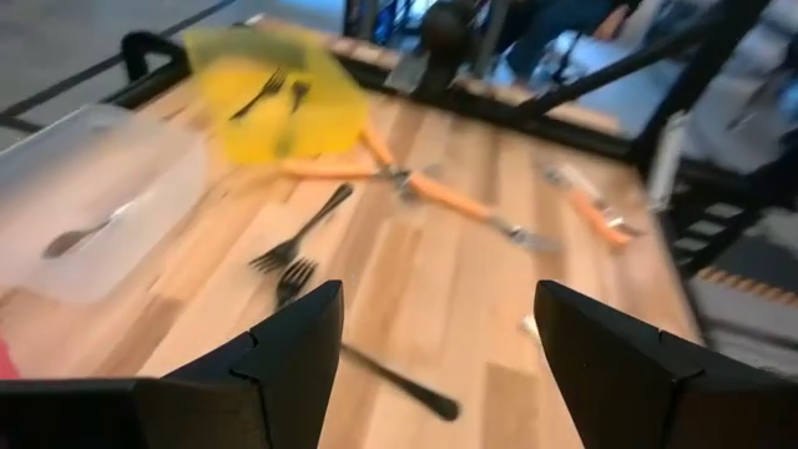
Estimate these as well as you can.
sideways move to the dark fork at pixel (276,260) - Left by 5.3 inches
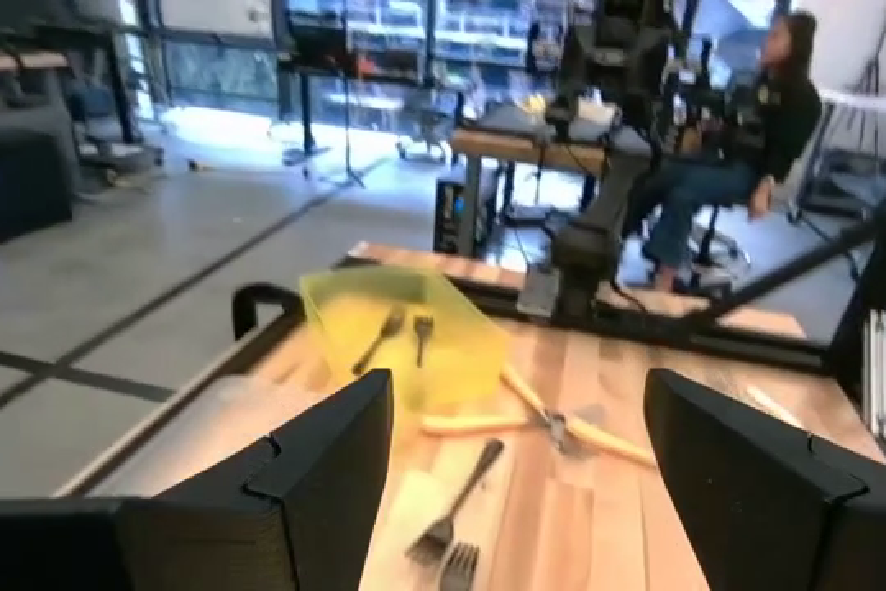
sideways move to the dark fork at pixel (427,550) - Left by 1.8 inches
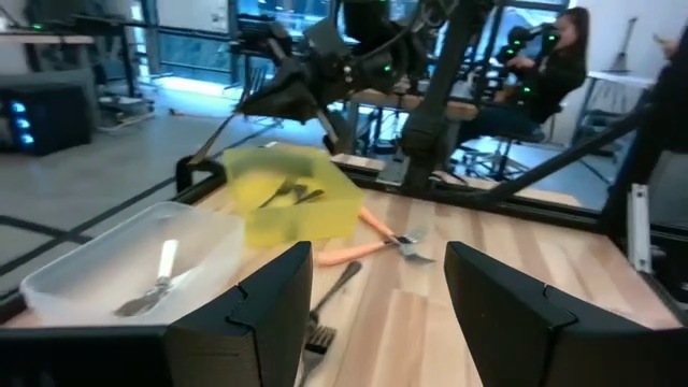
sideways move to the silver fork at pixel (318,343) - Left by 1.6 inches
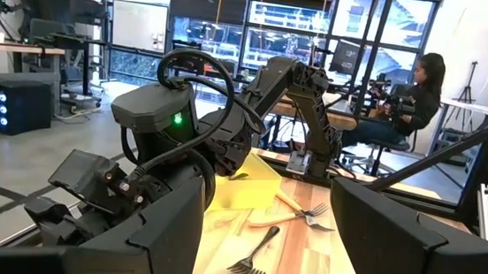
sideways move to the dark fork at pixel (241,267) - Left by 0.4 inches
